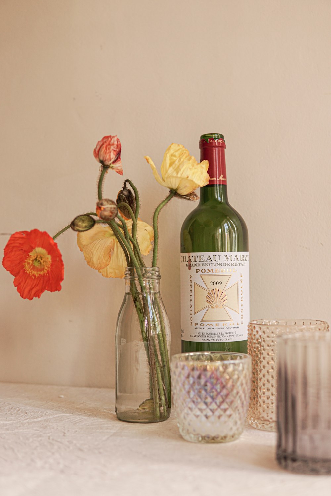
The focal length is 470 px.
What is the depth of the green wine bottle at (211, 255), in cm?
65.3
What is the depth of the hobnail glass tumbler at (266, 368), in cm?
57.8
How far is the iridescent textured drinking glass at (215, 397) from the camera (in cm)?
50.9
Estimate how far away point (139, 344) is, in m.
0.63
